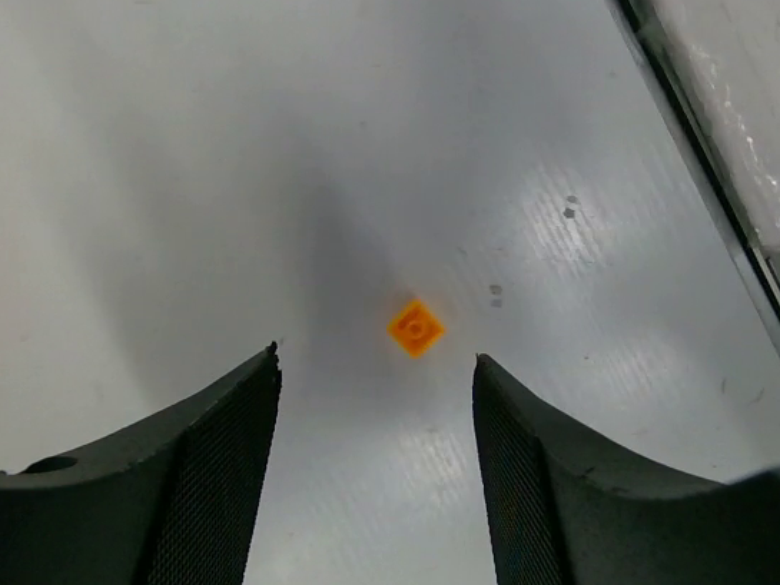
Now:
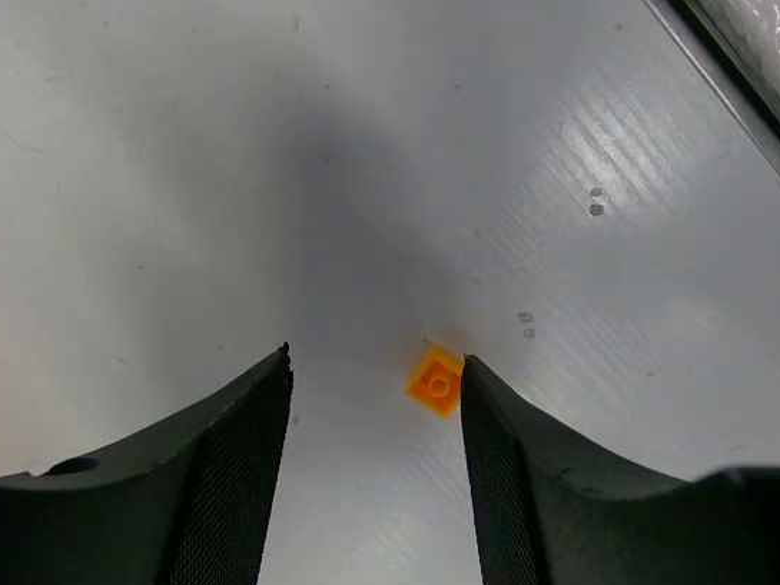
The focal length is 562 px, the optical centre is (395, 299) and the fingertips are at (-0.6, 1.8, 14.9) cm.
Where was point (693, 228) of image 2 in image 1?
[641, 245]
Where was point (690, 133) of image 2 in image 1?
[651, 170]
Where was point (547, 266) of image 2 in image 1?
[521, 251]
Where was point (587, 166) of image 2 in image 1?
[566, 176]
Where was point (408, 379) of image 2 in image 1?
[389, 322]
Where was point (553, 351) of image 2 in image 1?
[514, 322]
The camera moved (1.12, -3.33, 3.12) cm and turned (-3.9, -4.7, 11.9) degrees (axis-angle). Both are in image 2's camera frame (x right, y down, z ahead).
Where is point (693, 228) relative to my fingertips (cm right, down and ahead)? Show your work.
In image 1: (641, 245)
Lens distortion: small
With the camera's turn undone = (641, 245) rotated by (3.9, 4.7, -11.9) degrees = (680, 146)
Disparity in y = 146 - 228 = -82 px
Pixels from centre = 146 - 299 = -153 px
Depth = (focal length * move down - pixels from centre * move ahead) / disparity = (562 * (-3.33) - (-153) * 3.12) / (-82) = (-1871.46 - (-477.36)) / (-82) = -1394.1 / (-82) = 17.0 cm
Right of the camera = (x - centre x) * depth / focal length = (693 - 395) * 17.0 / 562 = 9.0 cm
Down from the camera = (y - centre y) * depth / focal length = (228 - 299) * 17.0 / 562 = -2.1 cm
Offset = (right, down, depth) - fingertips = (9.0, -2.1, 17.0) - (-0.6, 1.8, 14.9) = (9.6, -3.9, 2.1) cm
Is that point where the fingertips would close? no
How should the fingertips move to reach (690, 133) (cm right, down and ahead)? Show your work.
In image 1: (651, 170)
Lens distortion: small
With the camera's turn undone = (651, 170) rotated by (3.9, 4.7, -11.9) degrees = (676, 64)
Disparity in y = 64 - 133 = -69 px
Pixels from centre = 64 - 299 = -235 px
Depth = (focal length * move down - pixels from centre * move ahead) / disparity = (562 * (-3.33) - (-235) * 3.12) / (-69) = (-1871.46 - (-733.2)) / (-69) = -1138.26 / (-69) = 16.5 cm
Right of the camera = (x - centre x) * depth / focal length = (690 - 395) * 16.5 / 562 = 8.7 cm
Down from the camera = (y - centre y) * depth / focal length = (133 - 299) * 16.5 / 562 = -4.9 cm
Offset = (right, down, depth) - fingertips = (8.7, -4.9, 16.5) - (-0.6, 1.8, 14.9) = (9.3, -6.7, 1.6) cm
Is that point where the fingertips would close? no
